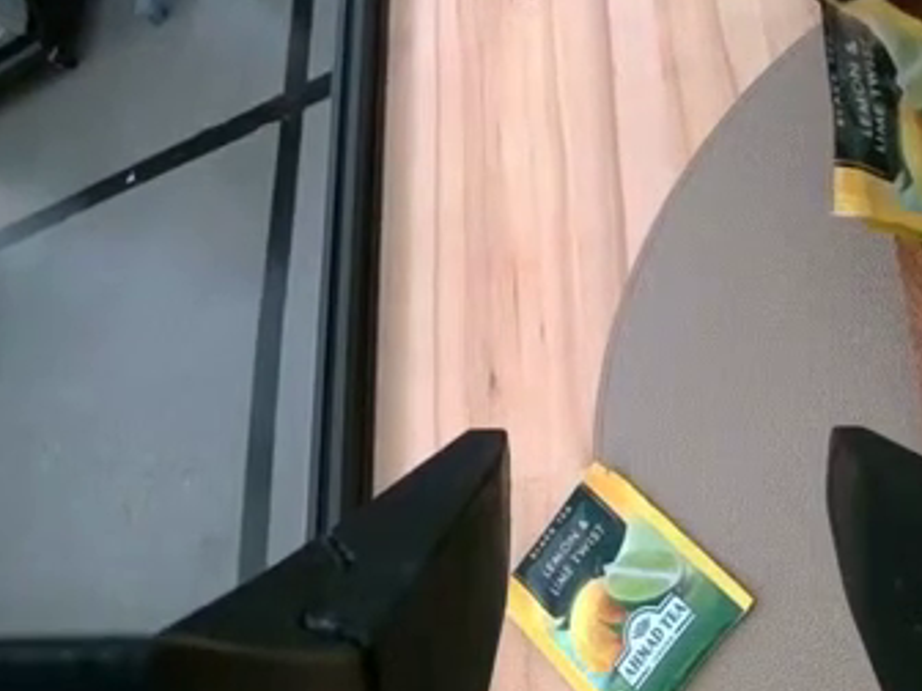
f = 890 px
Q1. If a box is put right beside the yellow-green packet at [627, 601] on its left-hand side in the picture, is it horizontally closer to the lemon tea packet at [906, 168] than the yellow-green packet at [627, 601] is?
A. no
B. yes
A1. A

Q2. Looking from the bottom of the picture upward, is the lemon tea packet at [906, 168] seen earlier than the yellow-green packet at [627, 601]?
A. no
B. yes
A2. A

